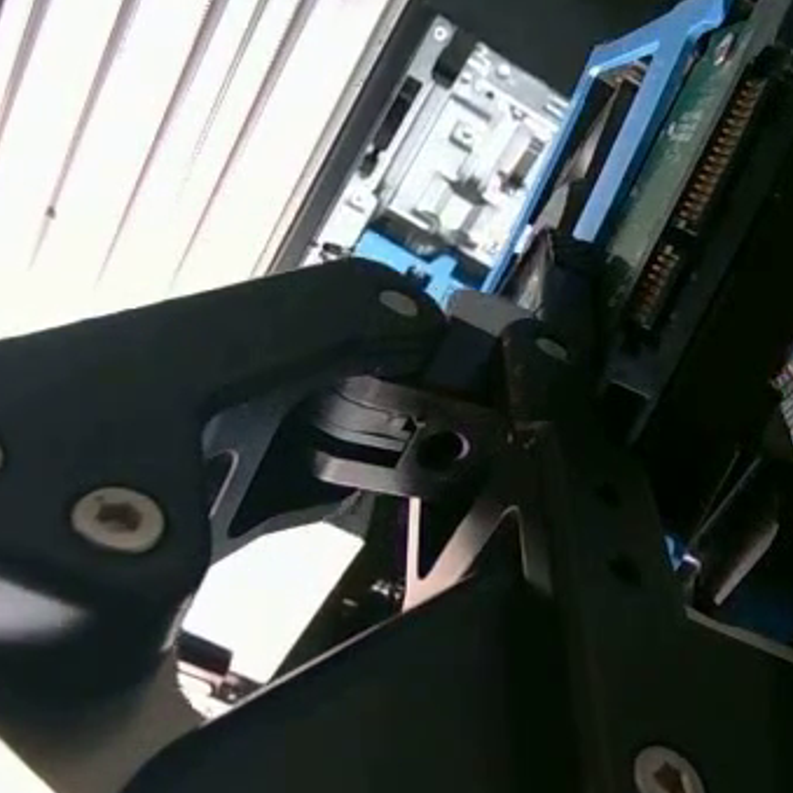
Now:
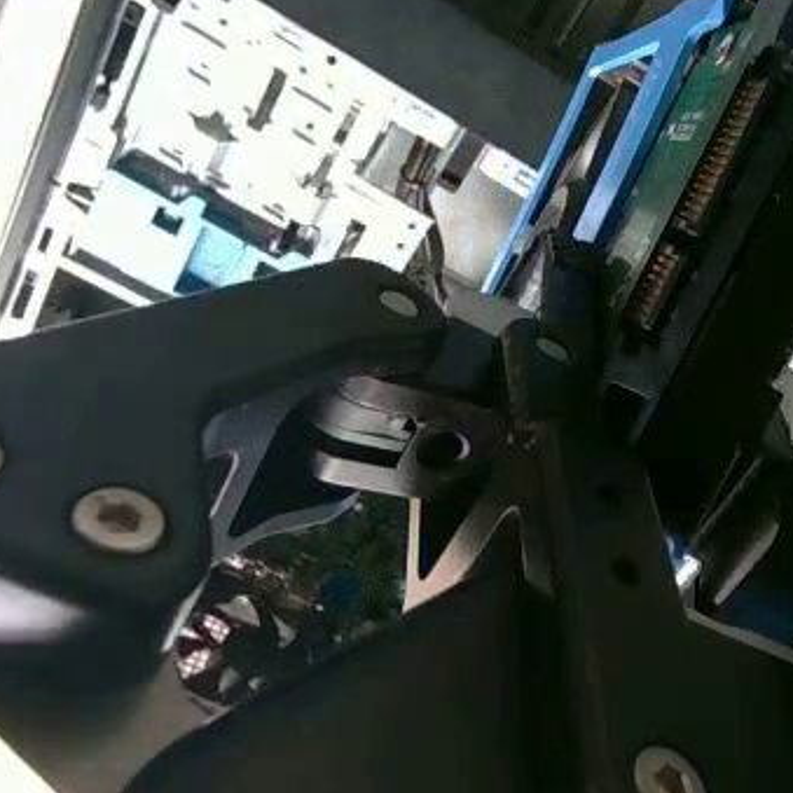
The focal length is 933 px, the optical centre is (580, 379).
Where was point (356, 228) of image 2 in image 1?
hidden
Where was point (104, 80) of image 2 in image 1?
[373, 150]
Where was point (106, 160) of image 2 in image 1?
[364, 221]
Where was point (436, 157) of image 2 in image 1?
hidden
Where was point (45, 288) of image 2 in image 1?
hidden
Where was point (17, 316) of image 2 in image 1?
hidden
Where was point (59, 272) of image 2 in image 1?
hidden
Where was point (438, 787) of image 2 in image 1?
on the gripper
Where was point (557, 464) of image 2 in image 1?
on the gripper
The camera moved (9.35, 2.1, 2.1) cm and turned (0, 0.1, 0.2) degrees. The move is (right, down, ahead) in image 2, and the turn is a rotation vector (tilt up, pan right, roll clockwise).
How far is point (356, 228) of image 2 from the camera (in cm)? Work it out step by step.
Same point in image 1: hidden, so can't triangulate
Depth by eye ≈ 37.5 cm
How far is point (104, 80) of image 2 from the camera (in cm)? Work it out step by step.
Same point in image 1: (373, 150)
Lens distortion: small
With the camera's turn undone = (373, 150) rotated by (0, -0.1, -0.2) degrees = (370, 151)
Parallax in x = 370 − 104 = 266 px
Pixels from centre = 370 − 580 = -210 px
Depth = (focal length × move right − pixels from centre × move ahead) / parallax = (933 × 9.35 − (-210) × 2.1) / 266 = (8723.55 − (-441)) / 266 = 9164.55 / 266 = 34.5 cm
